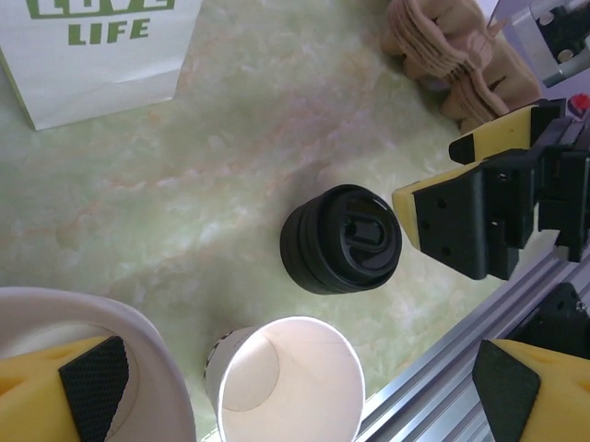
After a 30 cm push forward along its pointing axis, is the end effector still shy of the white paper bag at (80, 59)? Write 1 for yes and 0 for no.
0

How far to the left or right of where the gripper is pointing is the white paper bag? Tell me briefly.
I'd say 13.5 cm left.

In image space from the wrist cam, does the gripper go up or down toward the white paper bag? Use a full sentence.
Shift up, then it points at the white paper bag.

